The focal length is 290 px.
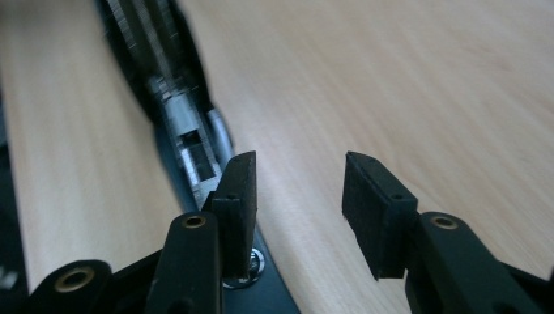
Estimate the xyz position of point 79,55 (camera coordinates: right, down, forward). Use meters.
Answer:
(-0.179, -0.091, 0.255)

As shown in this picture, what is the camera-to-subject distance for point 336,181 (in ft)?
0.683

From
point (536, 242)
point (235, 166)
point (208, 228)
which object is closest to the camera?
point (208, 228)

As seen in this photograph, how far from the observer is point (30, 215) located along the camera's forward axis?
0.620 feet

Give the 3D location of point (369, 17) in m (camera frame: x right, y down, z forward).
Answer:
(0.095, -0.143, 0.290)

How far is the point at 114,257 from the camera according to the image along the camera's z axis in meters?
0.180

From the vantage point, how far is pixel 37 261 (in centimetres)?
17.6

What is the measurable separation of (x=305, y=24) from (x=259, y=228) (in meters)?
0.206

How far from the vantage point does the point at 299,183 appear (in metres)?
0.206

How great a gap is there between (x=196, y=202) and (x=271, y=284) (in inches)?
2.58

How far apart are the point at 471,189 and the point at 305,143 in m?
0.127

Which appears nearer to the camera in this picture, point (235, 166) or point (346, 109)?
point (235, 166)

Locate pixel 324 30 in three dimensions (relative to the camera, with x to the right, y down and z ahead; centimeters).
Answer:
(4.7, -12.4, 27.9)

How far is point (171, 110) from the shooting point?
181mm

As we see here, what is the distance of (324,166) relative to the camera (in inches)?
8.38

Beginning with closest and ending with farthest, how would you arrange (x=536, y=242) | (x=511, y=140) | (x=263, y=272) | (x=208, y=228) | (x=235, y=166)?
(x=208, y=228) → (x=235, y=166) → (x=263, y=272) → (x=536, y=242) → (x=511, y=140)

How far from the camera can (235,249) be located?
0.077m

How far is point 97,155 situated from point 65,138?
0.031 m

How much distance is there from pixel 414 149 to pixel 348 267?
0.106 metres

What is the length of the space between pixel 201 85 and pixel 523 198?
24.4 cm

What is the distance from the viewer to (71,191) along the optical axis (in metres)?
0.198

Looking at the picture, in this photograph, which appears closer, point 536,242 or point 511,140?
point 536,242

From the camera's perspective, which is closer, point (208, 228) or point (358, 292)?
point (208, 228)
